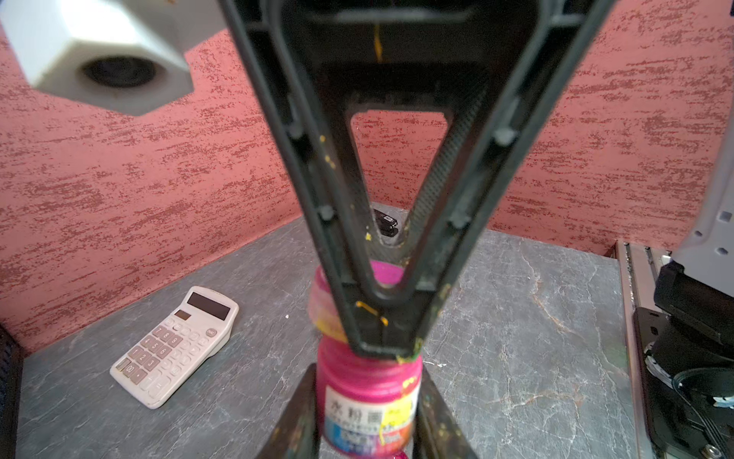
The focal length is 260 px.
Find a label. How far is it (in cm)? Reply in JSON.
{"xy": [365, 429], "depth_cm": 6.5}
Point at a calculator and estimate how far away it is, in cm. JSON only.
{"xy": [189, 337], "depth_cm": 37.4}
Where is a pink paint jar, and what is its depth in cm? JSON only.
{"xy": [365, 389], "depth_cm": 6.4}
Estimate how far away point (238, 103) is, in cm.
59.1
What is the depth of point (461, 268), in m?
0.05
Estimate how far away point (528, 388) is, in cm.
30.3
